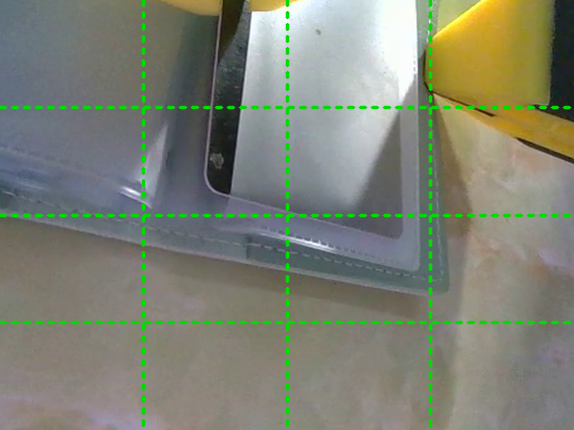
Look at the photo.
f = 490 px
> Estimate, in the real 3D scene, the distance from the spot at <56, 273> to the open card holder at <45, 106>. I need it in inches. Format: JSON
{"estimate_in": 1.1}
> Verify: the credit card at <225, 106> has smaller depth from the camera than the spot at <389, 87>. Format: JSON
{"estimate": true}
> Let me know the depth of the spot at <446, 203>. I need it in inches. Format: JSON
{"estimate_in": 5.7}
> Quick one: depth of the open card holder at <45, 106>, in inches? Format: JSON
{"estimate_in": 3.0}
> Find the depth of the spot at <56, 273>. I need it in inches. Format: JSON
{"estimate_in": 3.1}
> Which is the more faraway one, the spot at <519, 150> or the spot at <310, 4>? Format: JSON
{"estimate": "spot at <519, 150>"}
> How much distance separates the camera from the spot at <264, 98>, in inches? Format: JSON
{"estimate_in": 4.0}
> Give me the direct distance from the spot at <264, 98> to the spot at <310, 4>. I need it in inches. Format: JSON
{"estimate_in": 1.1}
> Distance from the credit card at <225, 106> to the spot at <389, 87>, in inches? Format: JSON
{"estimate_in": 2.0}
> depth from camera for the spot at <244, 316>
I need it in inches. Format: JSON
{"estimate_in": 4.0}
